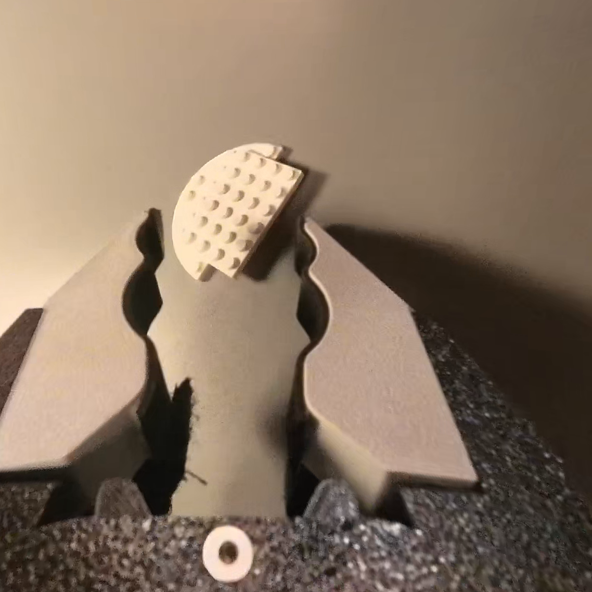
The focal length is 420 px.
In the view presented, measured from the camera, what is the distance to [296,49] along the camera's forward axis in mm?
183

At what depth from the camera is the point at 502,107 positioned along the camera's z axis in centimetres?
15.2

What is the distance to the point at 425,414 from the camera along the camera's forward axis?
78 mm

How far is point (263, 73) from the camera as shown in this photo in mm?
185

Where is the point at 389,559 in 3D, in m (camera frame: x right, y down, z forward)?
(0.010, 0.030, 0.055)

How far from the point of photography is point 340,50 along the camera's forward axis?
176 millimetres

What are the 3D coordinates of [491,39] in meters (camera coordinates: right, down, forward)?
(0.067, -0.094, 0.159)

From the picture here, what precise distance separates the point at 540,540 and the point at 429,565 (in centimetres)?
1.8

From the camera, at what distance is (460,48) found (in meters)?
0.161

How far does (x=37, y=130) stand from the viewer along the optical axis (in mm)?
224

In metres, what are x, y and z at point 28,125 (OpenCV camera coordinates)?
(-0.168, -0.108, 0.228)

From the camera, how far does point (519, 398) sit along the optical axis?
0.131m

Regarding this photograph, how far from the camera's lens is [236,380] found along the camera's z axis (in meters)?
0.153
